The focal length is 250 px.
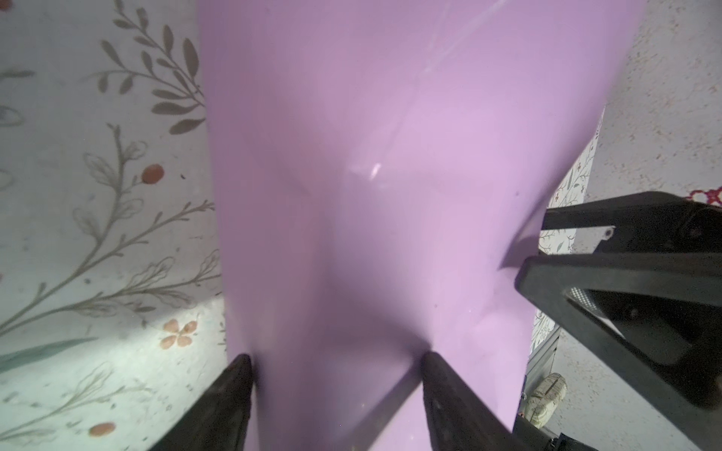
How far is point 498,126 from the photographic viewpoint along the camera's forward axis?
65 mm

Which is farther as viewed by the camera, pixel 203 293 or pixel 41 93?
pixel 203 293

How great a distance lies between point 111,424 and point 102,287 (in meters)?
0.058

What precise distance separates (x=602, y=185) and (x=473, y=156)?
635mm

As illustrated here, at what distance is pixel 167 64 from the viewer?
0.301ft

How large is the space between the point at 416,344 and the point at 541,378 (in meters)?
0.711

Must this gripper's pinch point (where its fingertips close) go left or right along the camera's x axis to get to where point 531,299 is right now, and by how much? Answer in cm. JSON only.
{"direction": "right", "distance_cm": 7.4}

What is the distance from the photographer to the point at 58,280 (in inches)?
3.43

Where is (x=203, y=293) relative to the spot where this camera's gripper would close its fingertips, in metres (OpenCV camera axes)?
(-0.061, -0.021, 0.020)

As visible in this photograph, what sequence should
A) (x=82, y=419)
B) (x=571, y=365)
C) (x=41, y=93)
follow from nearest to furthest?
1. (x=41, y=93)
2. (x=82, y=419)
3. (x=571, y=365)

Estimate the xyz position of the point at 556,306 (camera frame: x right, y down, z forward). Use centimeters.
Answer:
(8.2, 3.0, 9.6)

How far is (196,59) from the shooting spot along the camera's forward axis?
96 millimetres

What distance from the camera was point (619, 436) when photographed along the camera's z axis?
542 millimetres

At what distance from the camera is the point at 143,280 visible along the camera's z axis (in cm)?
10.1

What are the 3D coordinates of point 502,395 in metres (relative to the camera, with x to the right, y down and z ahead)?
(0.081, 0.080, 0.125)

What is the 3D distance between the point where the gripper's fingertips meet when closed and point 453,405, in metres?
0.040

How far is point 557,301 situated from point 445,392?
5.6cm

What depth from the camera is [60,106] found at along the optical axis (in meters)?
0.079

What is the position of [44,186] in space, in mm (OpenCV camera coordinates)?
(-95, -11, 81)

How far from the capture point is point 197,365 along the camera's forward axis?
0.120 meters

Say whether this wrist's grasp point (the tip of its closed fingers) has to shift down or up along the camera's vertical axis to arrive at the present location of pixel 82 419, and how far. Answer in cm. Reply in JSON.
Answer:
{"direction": "down", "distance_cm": 2.2}

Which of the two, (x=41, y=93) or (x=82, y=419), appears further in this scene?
(x=82, y=419)

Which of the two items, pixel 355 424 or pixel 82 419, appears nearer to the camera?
pixel 355 424

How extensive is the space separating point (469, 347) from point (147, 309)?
13.3cm

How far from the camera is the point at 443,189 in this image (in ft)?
0.211

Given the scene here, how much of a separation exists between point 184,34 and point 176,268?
0.085m

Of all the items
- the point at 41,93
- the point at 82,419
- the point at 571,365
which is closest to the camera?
the point at 41,93
